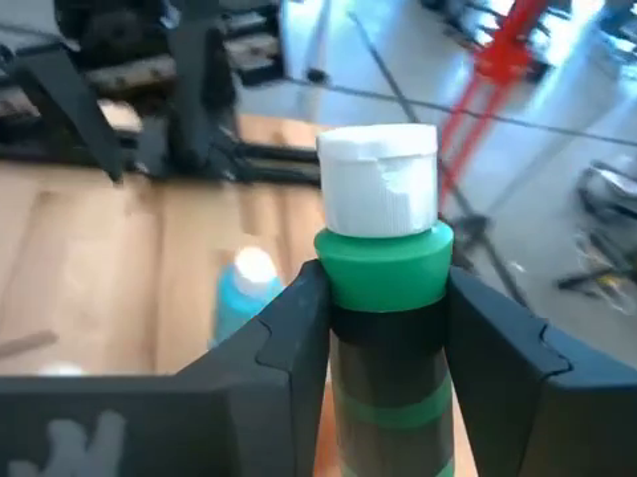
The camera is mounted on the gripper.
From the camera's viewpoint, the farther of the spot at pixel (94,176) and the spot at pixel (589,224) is the spot at pixel (589,224).
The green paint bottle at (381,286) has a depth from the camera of 9.1 centimetres.
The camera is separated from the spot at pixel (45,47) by 23.4 centimetres.
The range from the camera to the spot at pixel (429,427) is 10.2 centimetres.
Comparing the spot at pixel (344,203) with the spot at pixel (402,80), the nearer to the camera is the spot at pixel (344,203).
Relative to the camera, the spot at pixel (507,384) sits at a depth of 6.8 centimetres.
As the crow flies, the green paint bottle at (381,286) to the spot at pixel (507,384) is 3.2 centimetres.
